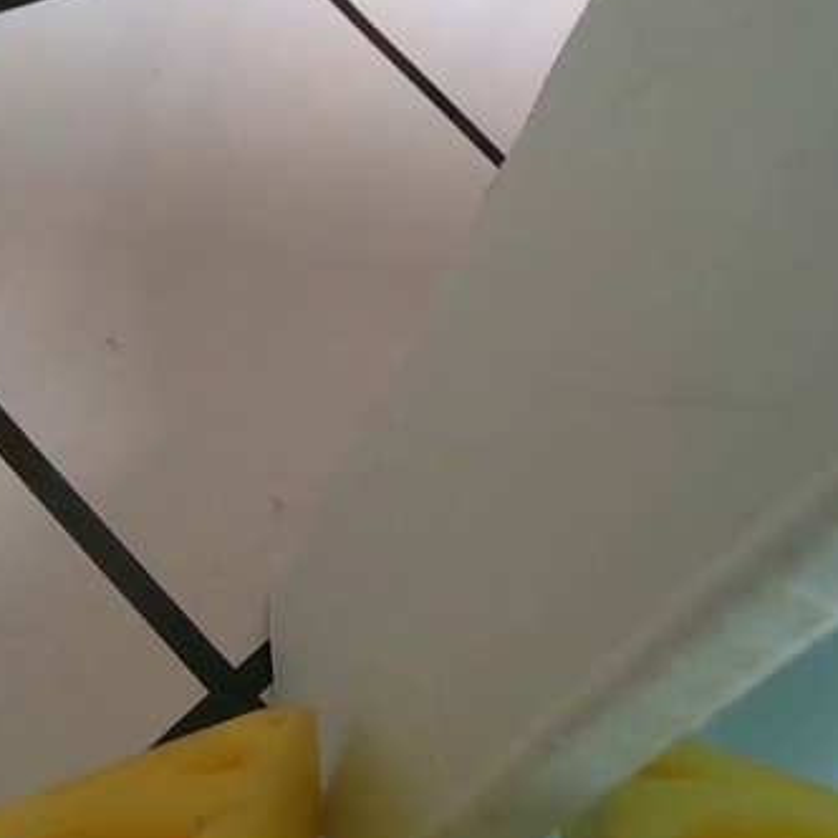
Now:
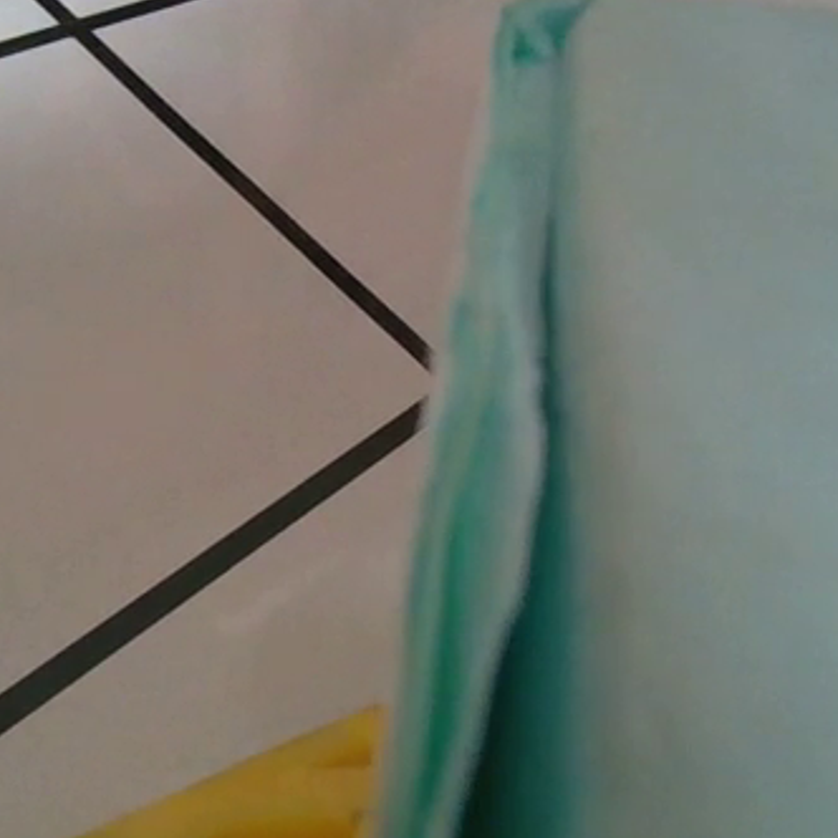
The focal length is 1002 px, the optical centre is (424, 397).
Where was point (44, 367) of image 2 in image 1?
[317, 268]
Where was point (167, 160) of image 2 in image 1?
[375, 72]
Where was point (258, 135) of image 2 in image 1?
[445, 53]
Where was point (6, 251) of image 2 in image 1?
[260, 152]
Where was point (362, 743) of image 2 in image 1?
on the gripper
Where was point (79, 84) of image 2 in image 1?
out of view
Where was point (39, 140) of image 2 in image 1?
[261, 41]
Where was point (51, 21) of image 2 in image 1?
out of view
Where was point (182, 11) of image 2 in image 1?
out of view
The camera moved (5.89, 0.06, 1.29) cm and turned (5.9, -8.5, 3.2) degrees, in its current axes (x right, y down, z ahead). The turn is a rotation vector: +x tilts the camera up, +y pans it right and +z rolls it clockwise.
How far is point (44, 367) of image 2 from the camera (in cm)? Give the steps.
In image 1: (317, 268)
Lens distortion: small
With the camera's turn undone = (317, 268) rotated by (-5.9, 8.5, -3.2) degrees = (462, 374)
Parallax in x = 462 - 44 = 418 px
Pixels from centre = 462 - 424 = 38 px
Depth = (focal length * move right - pixels from centre * move ahead) / parallax = (1002 * 5.89 - 38 * 1.29) / 418 = (5901.78 - 49.02) / 418 = 5852.76 / 418 = 14.0 cm
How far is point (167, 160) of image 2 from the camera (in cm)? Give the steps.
In image 1: (375, 72)
Lens distortion: small
With the camera's turn undone = (375, 72) rotated by (-5.9, 8.5, -3.2) degrees = (509, 181)
Parallax in x = 509 - 167 = 342 px
Pixels from centre = 509 - 424 = 85 px
Depth = (focal length * move right - pixels from centre * move ahead) / parallax = (1002 * 5.89 - 85 * 1.29) / 342 = (5901.78 - 109.65) / 342 = 5792.13 / 342 = 16.9 cm
